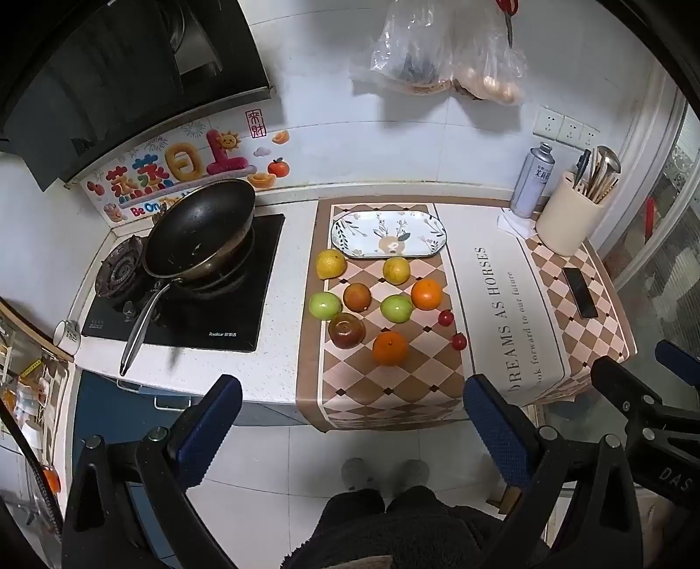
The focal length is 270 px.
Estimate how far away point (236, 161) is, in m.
0.628
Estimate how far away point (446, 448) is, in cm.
102.0
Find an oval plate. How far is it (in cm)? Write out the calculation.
Position in the image: (361, 233)
Opposite edges: (330, 236), (445, 232)
Apparent span = √((445 − 330)² + (236 − 232)²) = 115 px
True span ≈ 28.0 cm
Depth = focal length × true span ÷ apparent span = 270 × 28.0 ÷ 115 = 65.7 cm
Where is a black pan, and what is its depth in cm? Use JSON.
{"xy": [202, 230], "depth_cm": 61.7}
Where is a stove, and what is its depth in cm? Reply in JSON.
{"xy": [217, 313], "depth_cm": 55.3}
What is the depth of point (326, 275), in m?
0.565
